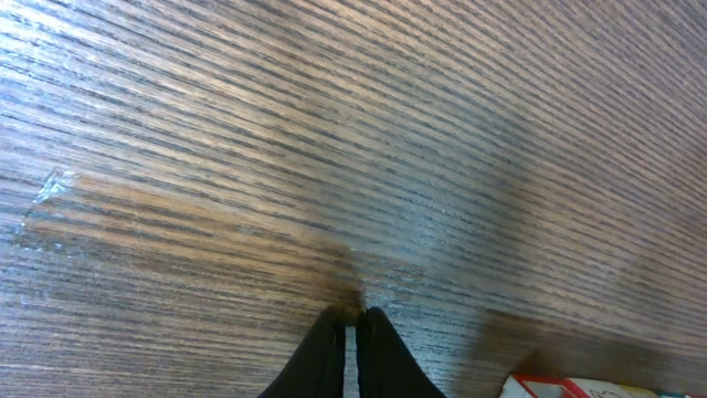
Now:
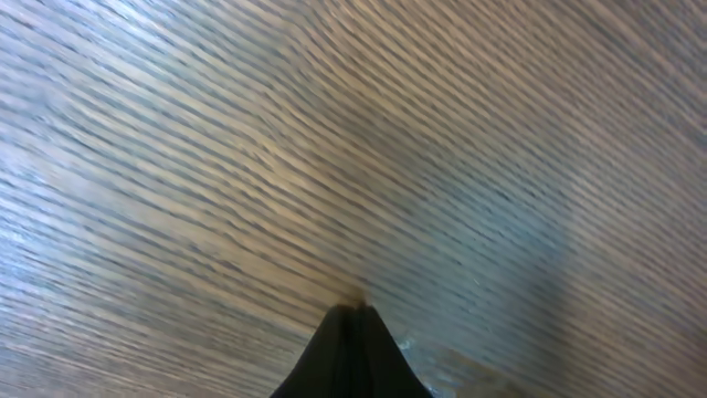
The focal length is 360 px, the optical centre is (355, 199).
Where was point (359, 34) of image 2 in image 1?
out of view
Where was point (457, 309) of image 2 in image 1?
[123, 124]
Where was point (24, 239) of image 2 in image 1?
out of view
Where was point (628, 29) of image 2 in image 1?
out of view
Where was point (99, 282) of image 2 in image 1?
out of view
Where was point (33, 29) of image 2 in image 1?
out of view
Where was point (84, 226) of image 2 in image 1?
out of view
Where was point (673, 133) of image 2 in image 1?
out of view
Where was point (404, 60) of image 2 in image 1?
out of view
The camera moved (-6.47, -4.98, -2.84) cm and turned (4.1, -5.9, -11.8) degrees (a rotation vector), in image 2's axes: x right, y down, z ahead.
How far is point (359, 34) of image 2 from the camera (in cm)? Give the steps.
Same point in image 1: out of view, so can't triangulate
Depth ~ 8.1 cm
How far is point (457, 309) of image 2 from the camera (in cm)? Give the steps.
Same point in image 1: (123, 124)
Lens distortion: small
With the camera's turn undone = (123, 124) rotated by (-4.1, 5.9, 11.8) degrees = (191, 115)
Parallax in x = 191 - 457 = -266 px
Pixels from centre = 191 - 355 = -164 px
Depth = (focal length * move right - pixels from centre * move ahead) / parallax = (360 * (-6.47) - (-164) * (-2.84)) / (-266) = (-2329.2 - 465.76) / (-266) = -2794.96 / (-266) = 10.5 cm
